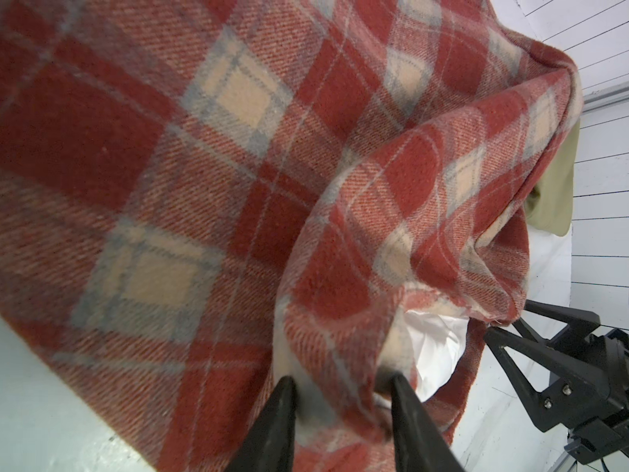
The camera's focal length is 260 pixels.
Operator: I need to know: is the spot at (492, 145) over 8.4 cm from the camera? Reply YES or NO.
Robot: YES
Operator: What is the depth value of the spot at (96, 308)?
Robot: Close to 11.4 cm.
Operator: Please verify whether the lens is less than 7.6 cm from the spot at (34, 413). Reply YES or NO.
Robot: NO
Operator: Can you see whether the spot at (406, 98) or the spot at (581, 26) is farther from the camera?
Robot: It would be the spot at (581, 26).
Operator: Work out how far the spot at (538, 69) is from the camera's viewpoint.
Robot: 22.5 cm or so.
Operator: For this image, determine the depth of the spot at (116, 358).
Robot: It's about 11.7 cm away.
